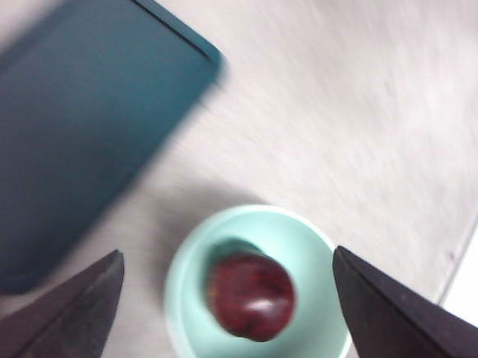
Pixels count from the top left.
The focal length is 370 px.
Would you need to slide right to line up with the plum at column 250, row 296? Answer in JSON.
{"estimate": true}
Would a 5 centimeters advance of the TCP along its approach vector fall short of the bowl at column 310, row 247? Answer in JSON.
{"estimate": true}
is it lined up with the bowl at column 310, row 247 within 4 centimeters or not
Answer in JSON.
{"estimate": false}
